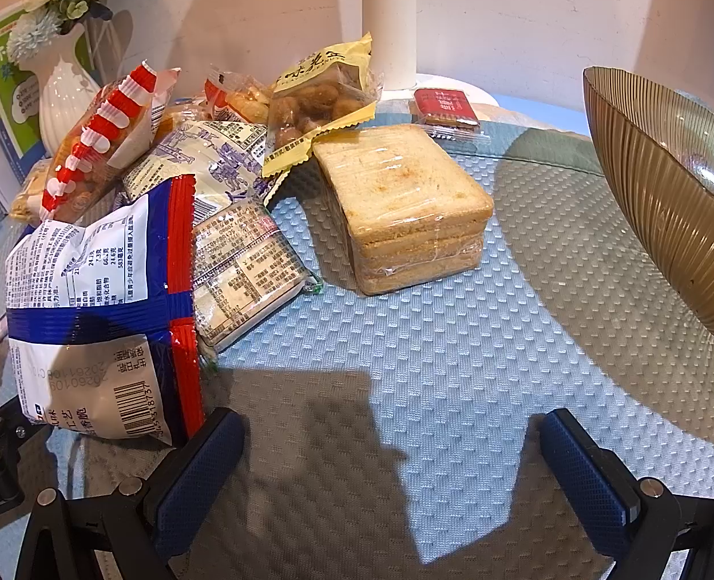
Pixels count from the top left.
**Question:** What depth does the camera see the spot at pixel (507, 559) at? A rough figure will do.
**Answer:** 74 mm

**Question:** What depth does the camera see the spot at pixel (619, 115) at? A rough figure will do.
**Answer:** 86 mm

**Question:** What depth does the camera see the spot at pixel (639, 269) at? A rough figure will do.
**Answer:** 135 mm

**Question:** What depth does the camera see the spot at pixel (375, 237) at? A rough figure will do.
**Answer:** 114 mm

**Question:** What depth does the camera see the spot at pixel (363, 227) at? A rough figure will do.
**Answer:** 113 mm

**Question:** What depth does the camera see the spot at pixel (301, 74) at? A rough figure will do.
**Answer:** 158 mm

